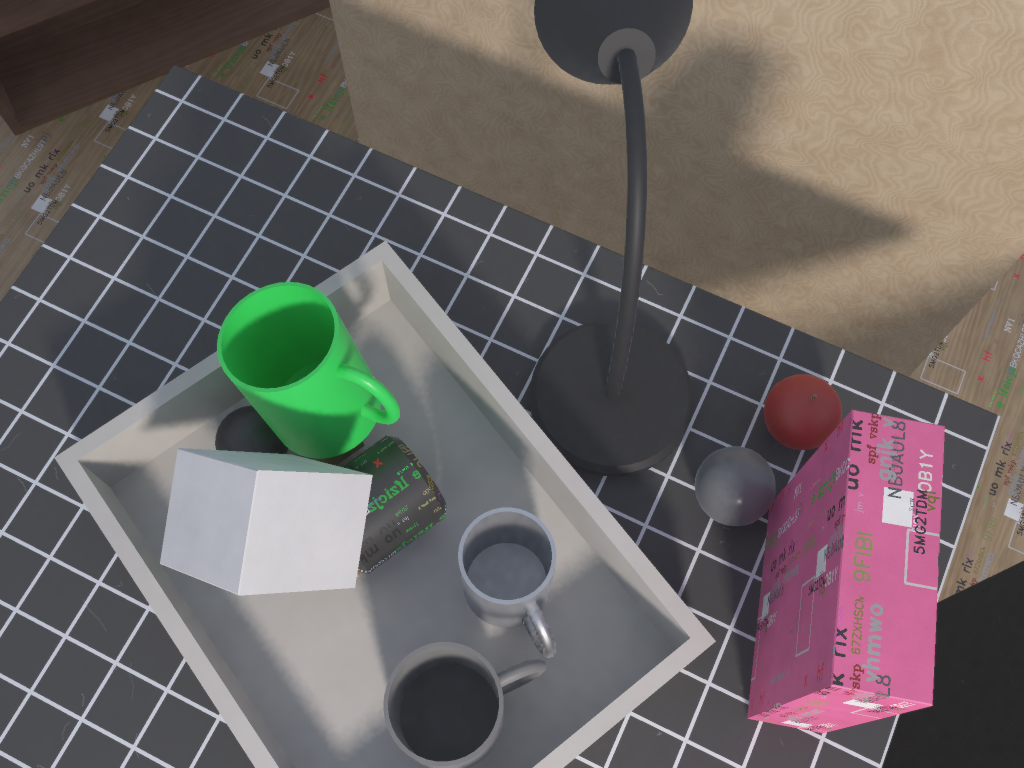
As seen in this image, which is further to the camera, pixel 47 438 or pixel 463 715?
pixel 47 438

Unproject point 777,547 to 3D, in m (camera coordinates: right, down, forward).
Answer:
(0.199, 0.122, 0.814)

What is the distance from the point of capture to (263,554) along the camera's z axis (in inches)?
26.89

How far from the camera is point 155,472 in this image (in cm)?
87.8

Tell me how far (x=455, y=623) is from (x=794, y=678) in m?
0.265

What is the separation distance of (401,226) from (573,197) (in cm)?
50.9

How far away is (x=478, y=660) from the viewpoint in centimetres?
74.4

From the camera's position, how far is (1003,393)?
172.2cm

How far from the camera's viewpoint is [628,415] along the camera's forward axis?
0.883 metres

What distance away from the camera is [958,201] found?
110.0 centimetres

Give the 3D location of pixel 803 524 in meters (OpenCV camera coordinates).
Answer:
(0.199, 0.096, 0.743)

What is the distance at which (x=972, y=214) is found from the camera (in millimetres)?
1107

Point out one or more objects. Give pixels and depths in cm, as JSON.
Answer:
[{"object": "box", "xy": [265, 521], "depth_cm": 68.1}]

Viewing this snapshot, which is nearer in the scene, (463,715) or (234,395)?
(463,715)

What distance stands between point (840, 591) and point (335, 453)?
0.382 metres

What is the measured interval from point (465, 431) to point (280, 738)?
0.274 metres

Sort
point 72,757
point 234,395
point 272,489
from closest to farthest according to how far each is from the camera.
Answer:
point 272,489
point 72,757
point 234,395

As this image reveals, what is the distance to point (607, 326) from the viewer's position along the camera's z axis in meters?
0.912
